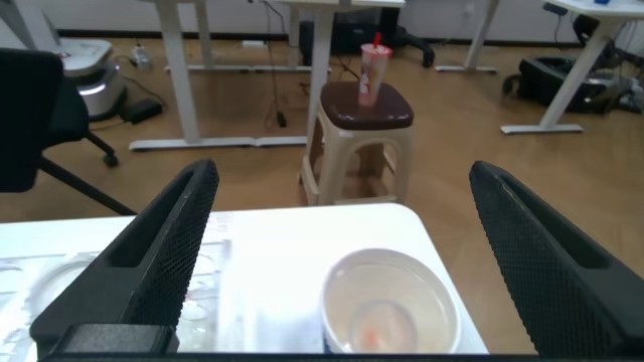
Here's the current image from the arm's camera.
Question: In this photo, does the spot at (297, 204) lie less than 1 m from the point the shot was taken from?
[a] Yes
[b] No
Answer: [b]

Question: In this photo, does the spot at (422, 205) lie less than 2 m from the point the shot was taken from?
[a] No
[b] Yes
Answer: [b]

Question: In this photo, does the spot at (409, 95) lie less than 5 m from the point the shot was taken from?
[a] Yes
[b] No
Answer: [a]

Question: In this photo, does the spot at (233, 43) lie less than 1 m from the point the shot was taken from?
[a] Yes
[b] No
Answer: [b]

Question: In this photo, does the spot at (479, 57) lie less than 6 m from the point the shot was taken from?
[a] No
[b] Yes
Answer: [b]

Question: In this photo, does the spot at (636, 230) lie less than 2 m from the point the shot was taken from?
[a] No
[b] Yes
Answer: [b]

